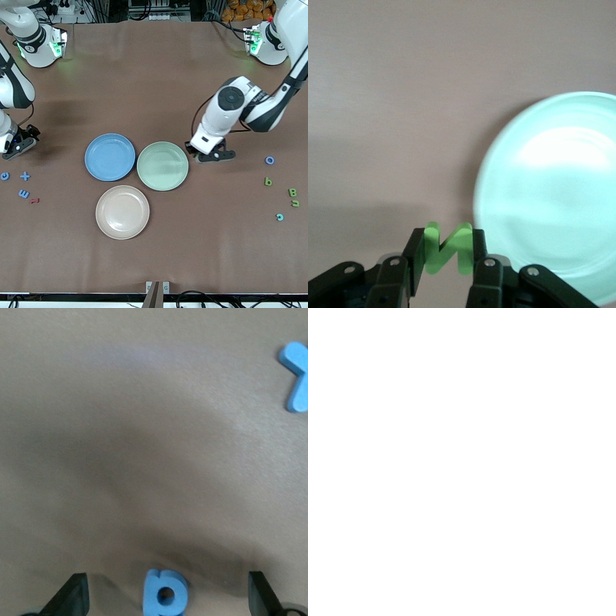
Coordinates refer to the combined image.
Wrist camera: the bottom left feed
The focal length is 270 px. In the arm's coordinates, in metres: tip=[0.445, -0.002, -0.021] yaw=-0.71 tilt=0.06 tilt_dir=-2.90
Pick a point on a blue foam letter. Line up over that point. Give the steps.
Blue foam letter: at (166, 598)
Where the gripper would land: (169, 576)
Gap right in the picture ≈ -0.001 m
Gap up in the picture ≈ -0.005 m
Picture right, in the arm's axes = (cos(yaw), sin(yaw)) = (cos(-0.71), sin(-0.71)) = (0.758, -0.652)
Picture up, in the arm's axes = (-sin(yaw), cos(yaw)) = (0.652, 0.758)
Move = gap right × picture right + gap up × picture up = -0.001 × (0.758, -0.652) + (-0.005) × (0.652, 0.758) = (-0.004, -0.003) m
Goal = tip + move = (0.445, -0.002) + (-0.004, -0.003) = (0.441, -0.005) m
Length of the move = √((-0.004)² + (-0.003)²) = 0.005 m
Lined up before the move (within 0.02 m)? 0.005 < 0.02, so yes
